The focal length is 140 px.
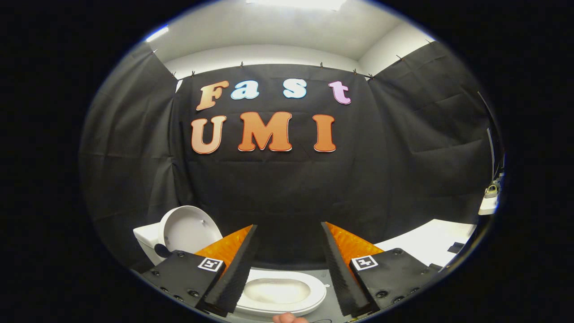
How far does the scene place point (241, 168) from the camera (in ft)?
3.470

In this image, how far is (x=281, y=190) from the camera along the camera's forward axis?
3.491 feet

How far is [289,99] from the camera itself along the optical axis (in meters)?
1.095

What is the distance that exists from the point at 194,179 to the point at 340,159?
1.243 m

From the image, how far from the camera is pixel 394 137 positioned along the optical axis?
3.479 ft

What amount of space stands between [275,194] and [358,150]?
30.96 inches

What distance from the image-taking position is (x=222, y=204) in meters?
1.050

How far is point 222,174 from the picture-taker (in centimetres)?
105.2

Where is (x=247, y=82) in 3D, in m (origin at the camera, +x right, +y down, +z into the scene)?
(-0.402, -0.866, 1.090)

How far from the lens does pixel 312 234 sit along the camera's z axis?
1.061m

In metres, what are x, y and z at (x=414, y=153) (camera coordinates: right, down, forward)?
(1.100, -0.113, 0.929)

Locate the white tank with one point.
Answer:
(147, 240)

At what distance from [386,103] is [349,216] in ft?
4.251

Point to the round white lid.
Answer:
[189,230]

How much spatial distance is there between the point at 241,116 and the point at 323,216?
1.128 meters

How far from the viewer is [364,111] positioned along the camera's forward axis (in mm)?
1144
